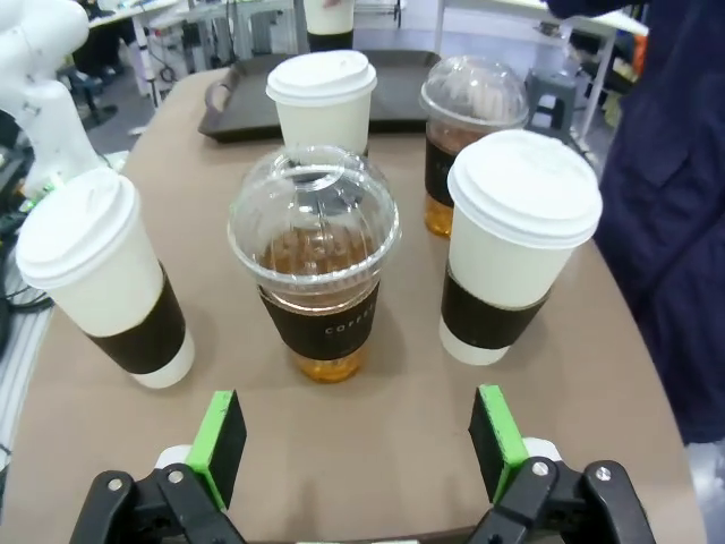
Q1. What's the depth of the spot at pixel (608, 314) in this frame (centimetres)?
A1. 34.8 centimetres.

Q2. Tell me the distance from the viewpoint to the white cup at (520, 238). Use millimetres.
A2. 192 millimetres.

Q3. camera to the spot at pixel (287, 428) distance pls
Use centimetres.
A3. 28.5 centimetres.

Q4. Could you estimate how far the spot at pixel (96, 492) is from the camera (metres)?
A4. 0.074 metres.

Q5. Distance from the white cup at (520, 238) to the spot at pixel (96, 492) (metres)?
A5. 0.197 metres.

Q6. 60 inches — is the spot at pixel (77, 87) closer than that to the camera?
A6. No.

